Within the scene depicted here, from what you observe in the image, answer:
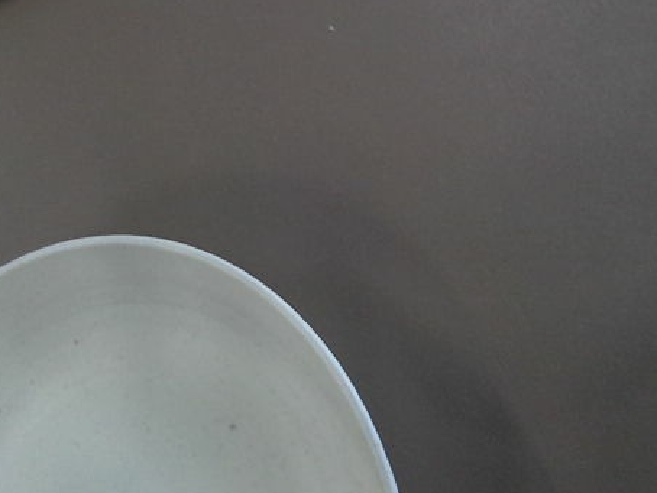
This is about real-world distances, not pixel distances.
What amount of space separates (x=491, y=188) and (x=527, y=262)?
0.026 metres

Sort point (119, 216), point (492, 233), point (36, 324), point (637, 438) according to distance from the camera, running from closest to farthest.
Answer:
1. point (637, 438)
2. point (492, 233)
3. point (36, 324)
4. point (119, 216)

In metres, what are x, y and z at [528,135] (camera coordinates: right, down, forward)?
(0.063, -0.035, 0.210)

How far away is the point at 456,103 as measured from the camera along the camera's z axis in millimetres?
219

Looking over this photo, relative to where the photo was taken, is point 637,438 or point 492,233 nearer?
point 637,438

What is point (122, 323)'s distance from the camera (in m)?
0.228

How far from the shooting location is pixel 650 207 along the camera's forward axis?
19.4 centimetres

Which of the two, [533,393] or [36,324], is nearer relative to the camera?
[533,393]

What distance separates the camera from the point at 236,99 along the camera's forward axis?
0.246 meters

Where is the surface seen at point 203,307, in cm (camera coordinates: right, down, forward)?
(-4.1, 2.0, 21.7)

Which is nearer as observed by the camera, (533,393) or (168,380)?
(533,393)

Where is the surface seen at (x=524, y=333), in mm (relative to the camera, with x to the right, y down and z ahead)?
(57, 25, 197)

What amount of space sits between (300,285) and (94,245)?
0.069m

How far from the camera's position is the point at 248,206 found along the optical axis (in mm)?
234

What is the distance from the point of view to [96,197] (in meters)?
0.256

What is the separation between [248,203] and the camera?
0.235 m

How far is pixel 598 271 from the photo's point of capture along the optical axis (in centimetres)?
19.5

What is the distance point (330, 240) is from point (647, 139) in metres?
0.100

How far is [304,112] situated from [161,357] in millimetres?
98

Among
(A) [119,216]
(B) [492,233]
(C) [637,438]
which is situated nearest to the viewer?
(C) [637,438]

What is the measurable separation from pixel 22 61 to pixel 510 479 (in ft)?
0.831

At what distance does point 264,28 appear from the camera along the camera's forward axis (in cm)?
24.9

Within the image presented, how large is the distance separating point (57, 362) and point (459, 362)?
0.138m
